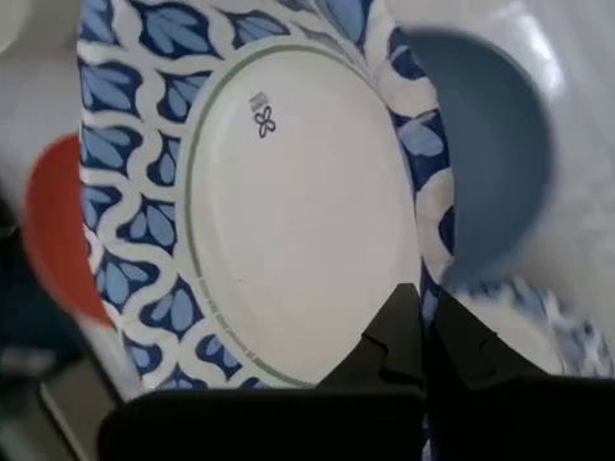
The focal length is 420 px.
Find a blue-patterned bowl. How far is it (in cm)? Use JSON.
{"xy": [168, 51], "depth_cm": 14.8}
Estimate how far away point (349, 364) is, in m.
0.065
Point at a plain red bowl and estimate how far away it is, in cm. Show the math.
Pixel: (51, 226)
Opposite edges: (44, 151), (72, 313)
Apparent size = sqrt((72 - 44)^2 + (313 - 151)^2) = 164 px
True size ≈ 12.5 cm
Distance from the camera = focal length * true size / apparent size = 420 * 12.5 / 164 = 32.0 cm
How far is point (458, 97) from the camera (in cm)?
28.2
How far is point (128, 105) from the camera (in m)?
0.150
